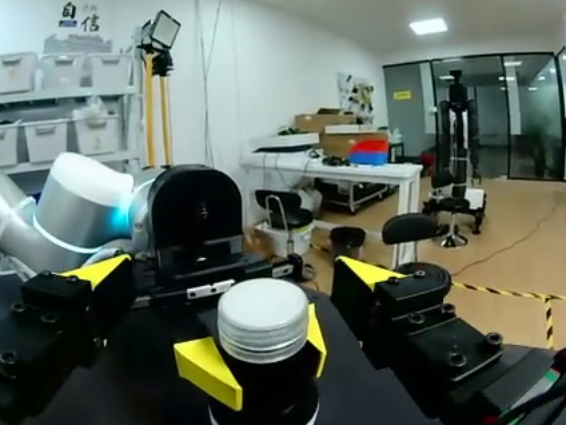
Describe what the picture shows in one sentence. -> A wide-angle view of a workshop or lab, with a ridged silver-white lid and black and yellow gripper parts in front, a robot arm on the left, and shelves, a cluttered white table and chairs behind.
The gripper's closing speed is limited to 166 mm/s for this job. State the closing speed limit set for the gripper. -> The gripper's closing speed is limited to 166 mm/s.
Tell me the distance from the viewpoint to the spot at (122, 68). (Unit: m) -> 1.32 m
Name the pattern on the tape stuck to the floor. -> Black and yellow diagonal stripes
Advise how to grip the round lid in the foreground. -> Hold it by its ridged sides
